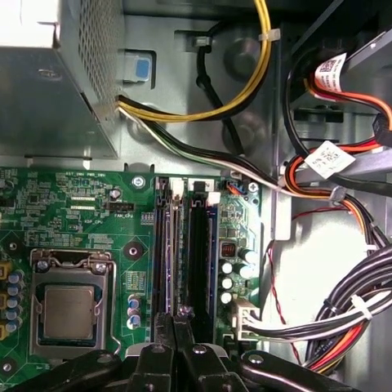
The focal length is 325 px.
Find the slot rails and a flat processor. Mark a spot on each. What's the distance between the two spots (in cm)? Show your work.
Slot rails: pixel (199, 246), depth ≈ 19.3 cm
Flat processor: pixel (68, 313), depth ≈ 19.5 cm
Difference in the image plane ≈ 8.9 cm
Depth difference = 19.5 − 19.3 = 0.2 cm
Total distance = √(difference in the image plane² + depth difference²) = √(8.9² + 0.2²) = 8.9 cm
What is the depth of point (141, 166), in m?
0.214
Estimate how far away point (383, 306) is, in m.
0.149
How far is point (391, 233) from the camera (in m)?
0.163
